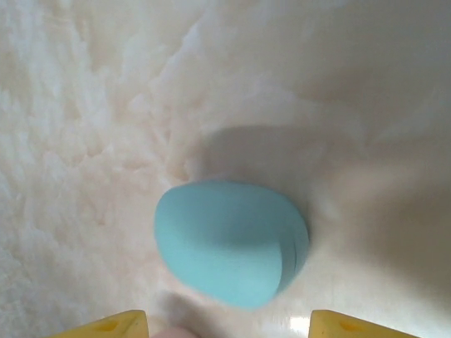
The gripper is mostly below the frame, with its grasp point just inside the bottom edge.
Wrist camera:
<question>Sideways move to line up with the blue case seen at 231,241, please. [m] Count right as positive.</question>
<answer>0.001</answer>
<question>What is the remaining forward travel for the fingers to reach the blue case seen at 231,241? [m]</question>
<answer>0.023</answer>
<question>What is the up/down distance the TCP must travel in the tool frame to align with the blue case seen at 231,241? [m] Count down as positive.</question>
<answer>-0.014</answer>
